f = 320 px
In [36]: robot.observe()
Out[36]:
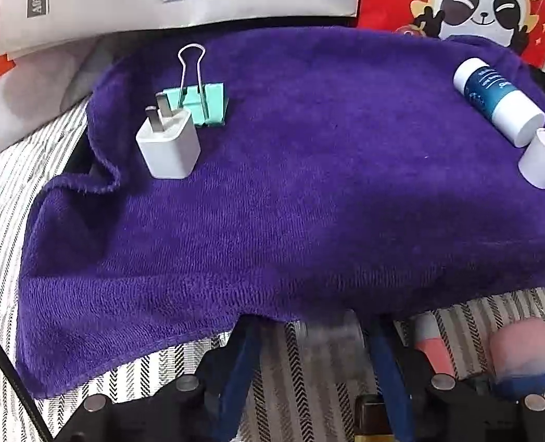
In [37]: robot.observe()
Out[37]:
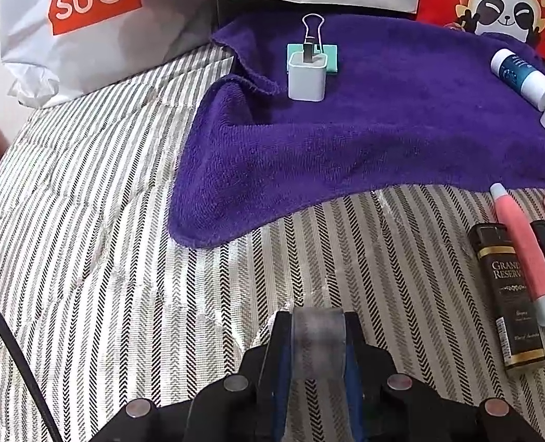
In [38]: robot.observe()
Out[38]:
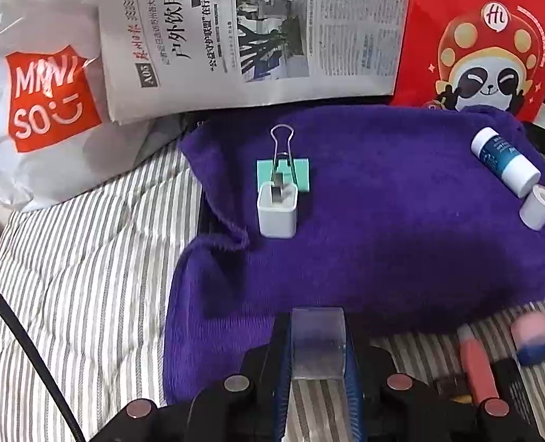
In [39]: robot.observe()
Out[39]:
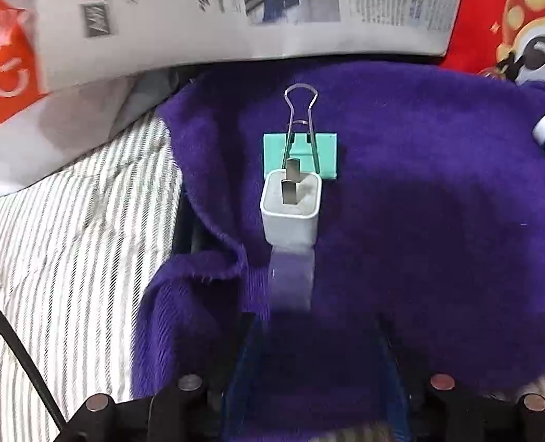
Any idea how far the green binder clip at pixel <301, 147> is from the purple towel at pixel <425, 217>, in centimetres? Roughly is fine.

8

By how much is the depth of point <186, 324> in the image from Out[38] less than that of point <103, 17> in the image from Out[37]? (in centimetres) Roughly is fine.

5

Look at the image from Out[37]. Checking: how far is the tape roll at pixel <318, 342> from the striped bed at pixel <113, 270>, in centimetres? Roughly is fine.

11

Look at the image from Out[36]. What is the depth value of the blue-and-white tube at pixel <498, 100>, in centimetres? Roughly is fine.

17

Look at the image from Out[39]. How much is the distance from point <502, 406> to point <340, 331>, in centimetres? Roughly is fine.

8

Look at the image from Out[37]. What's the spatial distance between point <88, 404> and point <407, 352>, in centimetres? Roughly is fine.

14

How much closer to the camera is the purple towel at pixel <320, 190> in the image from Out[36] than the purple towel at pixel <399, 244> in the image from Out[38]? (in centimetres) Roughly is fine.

6

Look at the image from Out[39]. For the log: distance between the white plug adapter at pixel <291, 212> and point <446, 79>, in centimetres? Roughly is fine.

17

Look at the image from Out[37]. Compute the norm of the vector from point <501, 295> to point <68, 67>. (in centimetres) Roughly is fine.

37

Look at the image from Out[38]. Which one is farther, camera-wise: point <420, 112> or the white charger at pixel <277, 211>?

point <420, 112>

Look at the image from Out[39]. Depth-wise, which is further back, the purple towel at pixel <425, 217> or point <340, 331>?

purple towel at pixel <425, 217>

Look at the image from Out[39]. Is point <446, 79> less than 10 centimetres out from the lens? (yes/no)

no

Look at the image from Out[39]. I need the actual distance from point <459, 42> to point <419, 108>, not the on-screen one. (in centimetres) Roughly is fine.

7

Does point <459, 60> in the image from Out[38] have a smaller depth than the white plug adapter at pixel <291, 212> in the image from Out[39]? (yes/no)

no

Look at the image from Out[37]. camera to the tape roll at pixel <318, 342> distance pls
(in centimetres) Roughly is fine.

11

